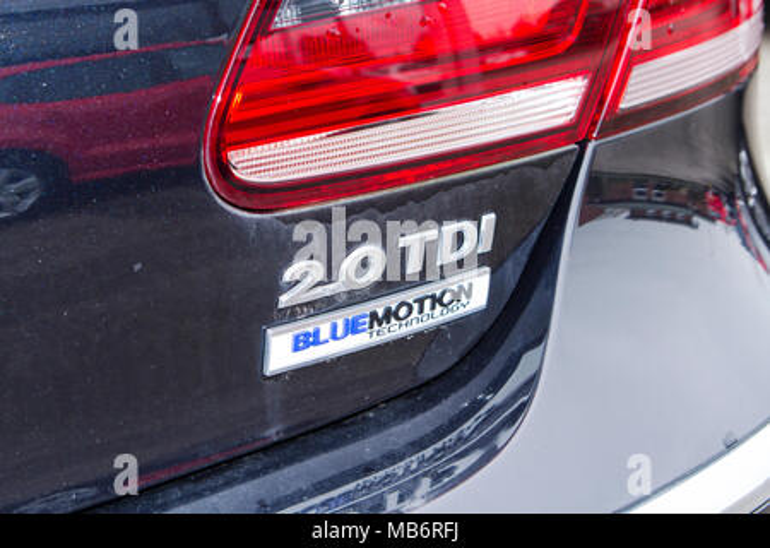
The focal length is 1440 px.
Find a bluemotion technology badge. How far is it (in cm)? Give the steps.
Position in the image: (375, 322)
Edges: (264, 357), (488, 286)
Apparent size = √((488 - 264)² + (357 - 286)²) = 235 px
True size ≈ 11.2 cm
Depth = focal length × true size / apparent size = 1440 × 11.2 / 235 = 68.6 cm
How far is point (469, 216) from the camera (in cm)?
68.6
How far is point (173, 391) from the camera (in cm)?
66.2
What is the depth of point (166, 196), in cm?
62.1
